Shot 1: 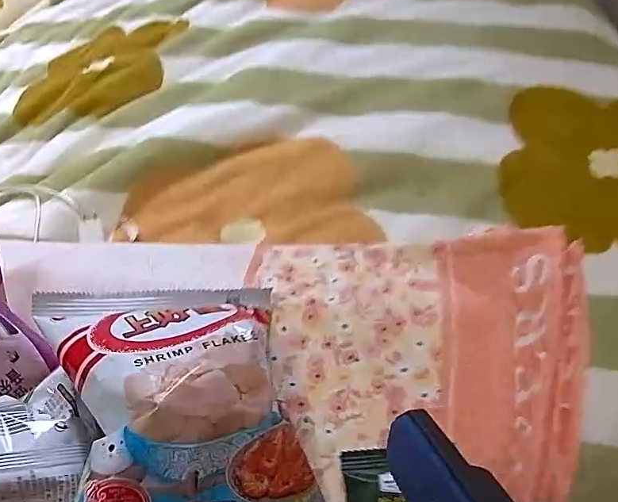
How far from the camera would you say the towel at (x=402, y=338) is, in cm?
23.9
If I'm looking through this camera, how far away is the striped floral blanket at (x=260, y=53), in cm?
63.0
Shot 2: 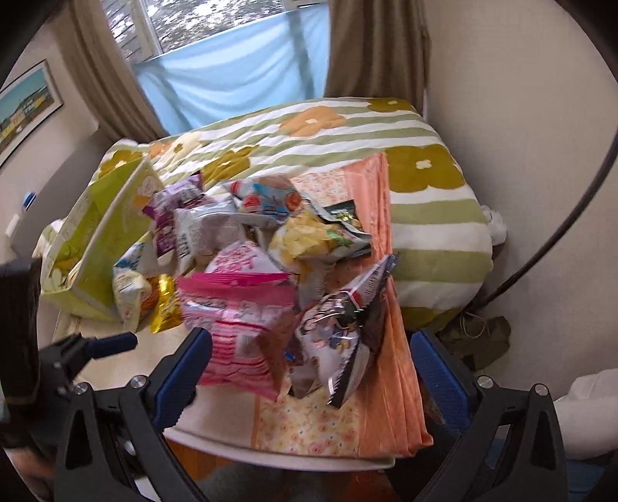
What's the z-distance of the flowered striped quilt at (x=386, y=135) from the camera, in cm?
73.6
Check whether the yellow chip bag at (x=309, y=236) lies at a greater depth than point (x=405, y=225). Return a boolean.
False
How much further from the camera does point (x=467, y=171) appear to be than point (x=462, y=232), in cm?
31.8
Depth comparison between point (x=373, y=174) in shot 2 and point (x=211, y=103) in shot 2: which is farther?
point (x=211, y=103) in shot 2
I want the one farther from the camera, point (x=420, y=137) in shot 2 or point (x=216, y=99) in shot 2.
point (x=216, y=99) in shot 2
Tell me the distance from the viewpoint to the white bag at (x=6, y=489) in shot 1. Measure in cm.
15.0
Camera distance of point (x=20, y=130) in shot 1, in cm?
61.6
